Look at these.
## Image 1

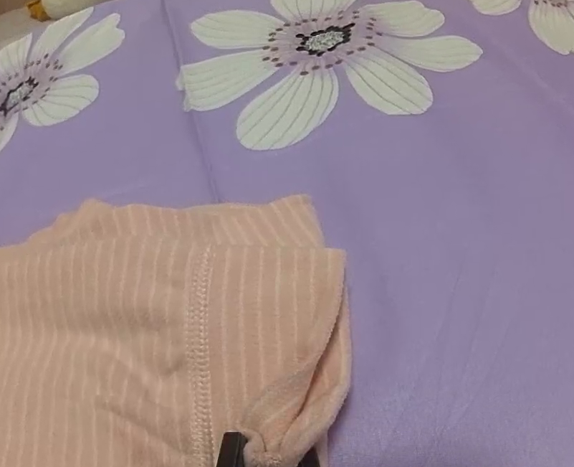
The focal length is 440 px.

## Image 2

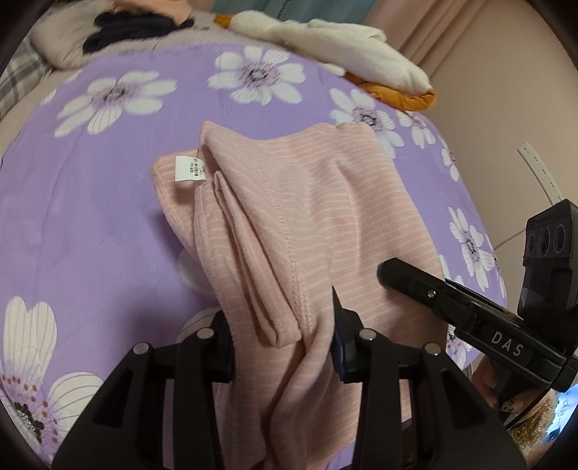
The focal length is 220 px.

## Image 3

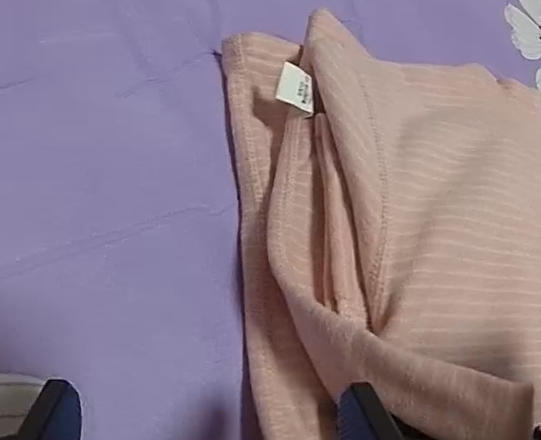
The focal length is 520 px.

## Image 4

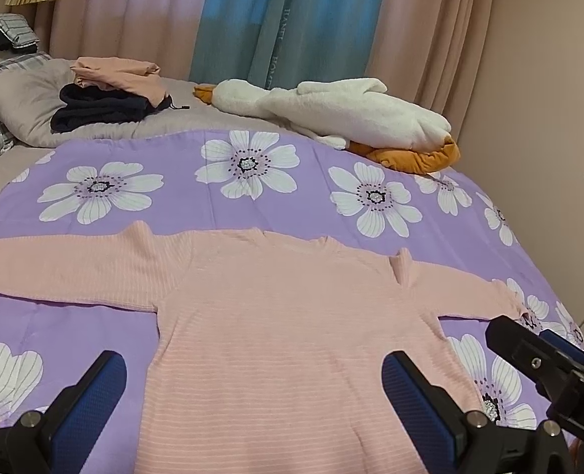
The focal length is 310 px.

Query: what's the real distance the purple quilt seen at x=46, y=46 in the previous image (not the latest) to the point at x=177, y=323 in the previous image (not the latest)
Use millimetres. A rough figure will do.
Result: 124 millimeters
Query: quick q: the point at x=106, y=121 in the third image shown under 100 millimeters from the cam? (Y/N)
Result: N
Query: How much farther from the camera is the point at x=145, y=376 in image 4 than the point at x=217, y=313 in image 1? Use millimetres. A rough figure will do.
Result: 108 millimeters
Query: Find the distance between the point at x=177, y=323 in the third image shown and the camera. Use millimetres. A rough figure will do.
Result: 168 millimeters
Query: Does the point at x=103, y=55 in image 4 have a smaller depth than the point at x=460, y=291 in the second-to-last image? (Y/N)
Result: N
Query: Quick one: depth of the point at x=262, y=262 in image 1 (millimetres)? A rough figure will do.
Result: 139 millimeters
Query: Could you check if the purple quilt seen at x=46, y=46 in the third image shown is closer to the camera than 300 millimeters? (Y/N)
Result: Y
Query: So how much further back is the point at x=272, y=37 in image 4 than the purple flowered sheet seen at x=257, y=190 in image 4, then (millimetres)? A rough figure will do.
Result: 599 millimeters
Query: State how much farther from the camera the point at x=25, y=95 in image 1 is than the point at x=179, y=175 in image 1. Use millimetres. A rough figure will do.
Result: 138 millimeters
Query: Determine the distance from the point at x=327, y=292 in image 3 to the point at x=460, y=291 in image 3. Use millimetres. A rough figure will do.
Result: 54 millimeters
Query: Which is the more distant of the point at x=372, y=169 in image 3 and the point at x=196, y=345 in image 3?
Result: The point at x=372, y=169 in image 3
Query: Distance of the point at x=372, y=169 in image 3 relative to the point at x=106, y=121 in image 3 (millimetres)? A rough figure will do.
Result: 103 millimeters
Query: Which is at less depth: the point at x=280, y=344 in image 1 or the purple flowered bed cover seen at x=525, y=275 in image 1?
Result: The point at x=280, y=344 in image 1
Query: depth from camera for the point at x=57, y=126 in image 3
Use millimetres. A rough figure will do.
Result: 178 millimeters
